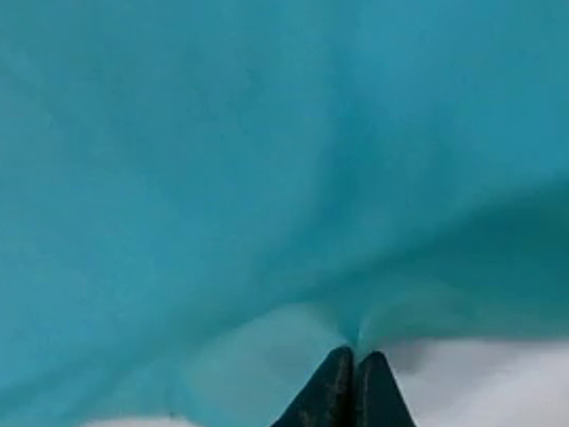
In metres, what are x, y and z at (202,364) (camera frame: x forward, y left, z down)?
(0.338, 0.032, 0.061)

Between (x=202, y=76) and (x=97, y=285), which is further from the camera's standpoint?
(x=97, y=285)

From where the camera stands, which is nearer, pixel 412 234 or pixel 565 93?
pixel 565 93

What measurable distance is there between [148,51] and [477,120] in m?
0.11

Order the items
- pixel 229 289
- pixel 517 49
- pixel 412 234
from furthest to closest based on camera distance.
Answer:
pixel 229 289
pixel 412 234
pixel 517 49

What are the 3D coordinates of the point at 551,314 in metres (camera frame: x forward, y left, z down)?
(0.284, -0.095, 0.036)

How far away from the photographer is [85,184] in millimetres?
318

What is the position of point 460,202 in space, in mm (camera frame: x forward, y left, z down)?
(271, -59, -3)

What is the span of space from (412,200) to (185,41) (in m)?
0.09

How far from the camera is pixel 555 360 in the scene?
287 millimetres

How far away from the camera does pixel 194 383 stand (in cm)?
34.3

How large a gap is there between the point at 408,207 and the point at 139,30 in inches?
4.18

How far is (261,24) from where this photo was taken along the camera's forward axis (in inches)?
10.56

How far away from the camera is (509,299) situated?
11.28 inches

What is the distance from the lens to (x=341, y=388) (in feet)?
0.41

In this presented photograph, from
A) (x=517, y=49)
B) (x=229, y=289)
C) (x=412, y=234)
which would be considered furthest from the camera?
(x=229, y=289)

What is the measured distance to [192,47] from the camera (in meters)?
0.28

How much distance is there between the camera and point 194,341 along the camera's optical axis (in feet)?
1.09

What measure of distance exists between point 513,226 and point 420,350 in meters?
0.06

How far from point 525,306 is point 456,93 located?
3.22 inches

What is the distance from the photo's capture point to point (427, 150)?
0.878 feet

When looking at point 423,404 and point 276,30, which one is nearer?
point 276,30
